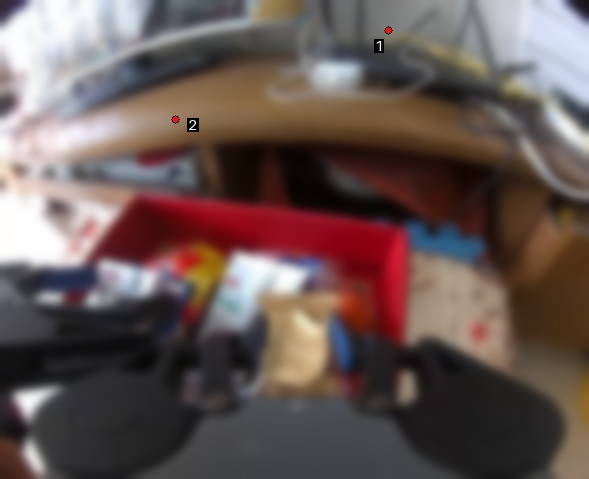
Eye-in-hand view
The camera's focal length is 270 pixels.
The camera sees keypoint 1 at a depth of 14.8 inches.
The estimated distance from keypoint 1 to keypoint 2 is 17.5 inches.
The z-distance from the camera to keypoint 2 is 9.5 inches.
